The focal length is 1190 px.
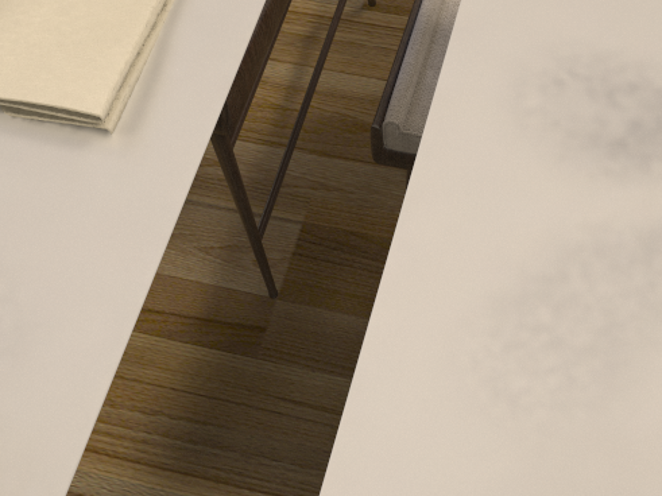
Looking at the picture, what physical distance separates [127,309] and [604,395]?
32 centimetres

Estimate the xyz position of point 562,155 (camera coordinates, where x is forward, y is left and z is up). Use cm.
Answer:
(84, -17, 7)

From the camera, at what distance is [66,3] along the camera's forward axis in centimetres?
93

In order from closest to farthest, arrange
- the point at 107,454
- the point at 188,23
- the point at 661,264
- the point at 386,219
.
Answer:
the point at 661,264
the point at 188,23
the point at 107,454
the point at 386,219

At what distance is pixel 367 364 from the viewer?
778 millimetres

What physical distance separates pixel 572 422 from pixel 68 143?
0.41 metres

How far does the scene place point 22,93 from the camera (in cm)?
88

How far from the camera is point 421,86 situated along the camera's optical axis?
1234 millimetres

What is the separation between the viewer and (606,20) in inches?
35.4

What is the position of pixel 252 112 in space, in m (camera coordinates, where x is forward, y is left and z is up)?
(1.82, 0.12, 0.21)

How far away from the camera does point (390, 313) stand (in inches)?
31.3

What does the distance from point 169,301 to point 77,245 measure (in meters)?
0.84

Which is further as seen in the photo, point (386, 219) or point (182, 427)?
point (386, 219)

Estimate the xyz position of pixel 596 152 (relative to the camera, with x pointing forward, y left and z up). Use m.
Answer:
(0.84, -0.19, 0.07)

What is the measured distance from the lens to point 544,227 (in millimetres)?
816

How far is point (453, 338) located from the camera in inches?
30.8

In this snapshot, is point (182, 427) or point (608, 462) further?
point (182, 427)

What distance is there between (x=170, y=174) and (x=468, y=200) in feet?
0.70

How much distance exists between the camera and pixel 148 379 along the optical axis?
162cm

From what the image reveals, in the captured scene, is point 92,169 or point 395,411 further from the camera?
point 92,169

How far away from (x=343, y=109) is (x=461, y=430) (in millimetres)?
1110

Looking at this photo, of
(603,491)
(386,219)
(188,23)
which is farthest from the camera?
(386,219)

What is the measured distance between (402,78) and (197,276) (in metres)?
0.57
